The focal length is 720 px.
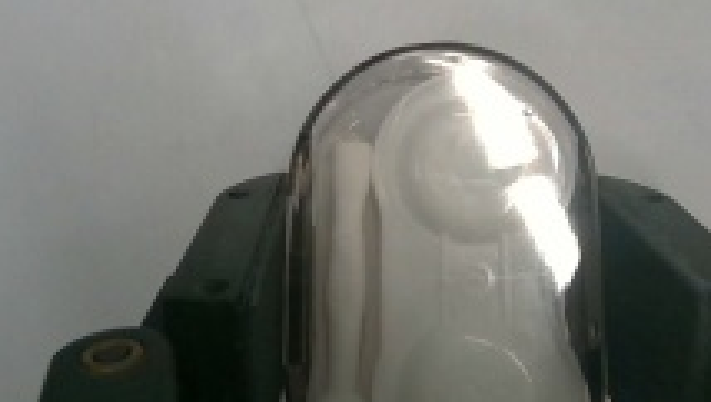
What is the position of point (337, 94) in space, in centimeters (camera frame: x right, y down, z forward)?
(-0.2, -1.2, 8.3)

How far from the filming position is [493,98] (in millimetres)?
81

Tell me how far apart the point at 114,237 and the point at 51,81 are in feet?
0.11

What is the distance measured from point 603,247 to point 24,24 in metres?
0.12

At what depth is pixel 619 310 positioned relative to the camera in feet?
0.28

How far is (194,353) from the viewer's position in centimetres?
7.0

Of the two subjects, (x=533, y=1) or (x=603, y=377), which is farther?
(x=533, y=1)

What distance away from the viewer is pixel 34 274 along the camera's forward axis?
0.13 metres

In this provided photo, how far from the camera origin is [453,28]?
5.45 inches

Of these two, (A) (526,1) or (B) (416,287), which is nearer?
(B) (416,287)

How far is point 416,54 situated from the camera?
3.23 inches

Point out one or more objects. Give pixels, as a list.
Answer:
- clear oval plastic case (440,290)

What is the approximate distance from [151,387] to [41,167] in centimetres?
8.9

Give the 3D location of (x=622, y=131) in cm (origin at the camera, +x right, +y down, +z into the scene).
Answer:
(4.9, -1.3, 13.1)

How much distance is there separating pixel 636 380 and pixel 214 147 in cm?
8.6

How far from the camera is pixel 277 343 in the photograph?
0.08 meters

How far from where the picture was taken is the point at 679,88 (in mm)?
132

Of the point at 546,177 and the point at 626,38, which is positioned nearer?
the point at 546,177
